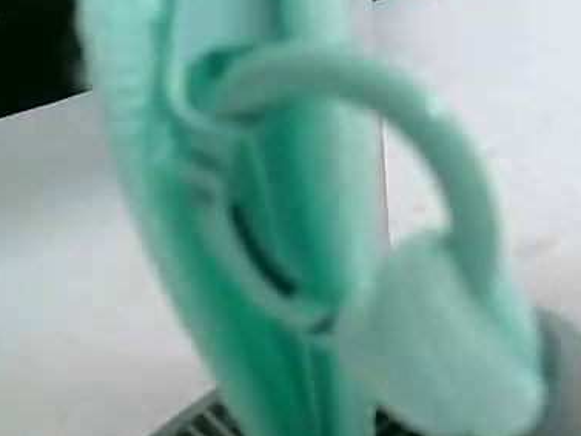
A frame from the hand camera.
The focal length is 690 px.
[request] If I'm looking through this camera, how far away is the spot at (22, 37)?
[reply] 20.1 inches.
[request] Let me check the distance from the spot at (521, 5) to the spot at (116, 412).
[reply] 14.3 inches.
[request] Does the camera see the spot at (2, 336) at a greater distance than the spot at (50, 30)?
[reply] Nope.
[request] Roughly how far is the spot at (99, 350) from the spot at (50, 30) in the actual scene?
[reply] 11.6 inches.
